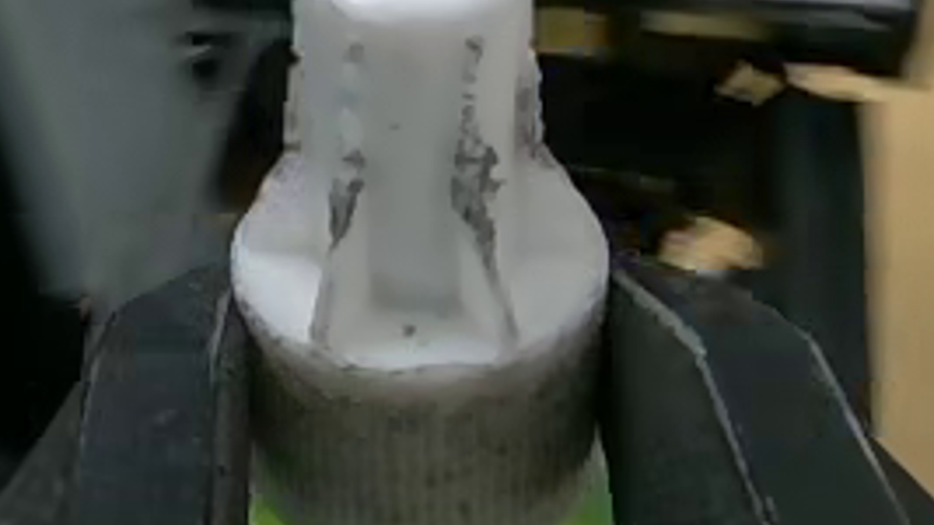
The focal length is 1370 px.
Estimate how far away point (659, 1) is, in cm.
13.3
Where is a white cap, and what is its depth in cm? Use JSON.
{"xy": [418, 253], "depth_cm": 8.4}
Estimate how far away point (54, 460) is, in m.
0.07
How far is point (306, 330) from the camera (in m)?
0.08
